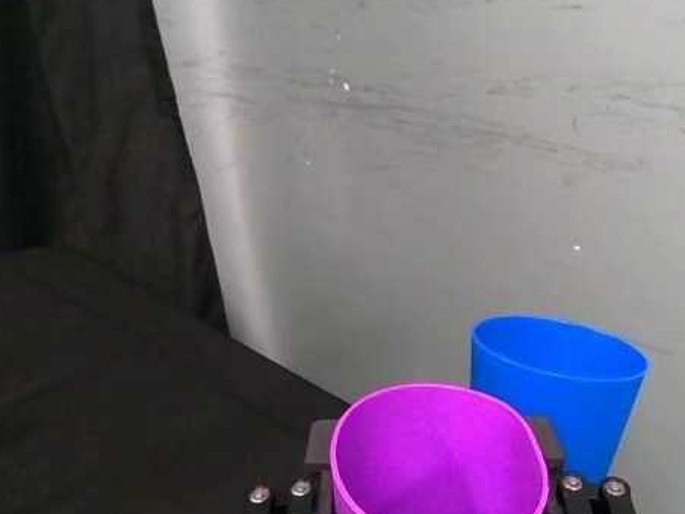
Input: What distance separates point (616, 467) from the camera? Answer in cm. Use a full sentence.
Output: Relative to the camera, point (616, 467) sits at a depth of 67.5 centimetres.
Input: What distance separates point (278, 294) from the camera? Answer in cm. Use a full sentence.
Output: Relative to the camera, point (278, 294) sits at a depth of 103.7 centimetres.
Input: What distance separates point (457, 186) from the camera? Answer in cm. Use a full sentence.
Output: Relative to the camera, point (457, 186) sits at a depth of 68.8 centimetres.
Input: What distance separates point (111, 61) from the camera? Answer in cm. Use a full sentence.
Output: Relative to the camera, point (111, 61) sits at a depth of 82.6 centimetres.
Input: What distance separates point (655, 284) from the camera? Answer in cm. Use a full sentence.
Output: Relative to the camera, point (655, 284) sits at a depth of 56.1 centimetres.
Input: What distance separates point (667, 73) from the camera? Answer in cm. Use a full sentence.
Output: Relative to the camera, point (667, 73) sits at a depth of 48.8 centimetres.
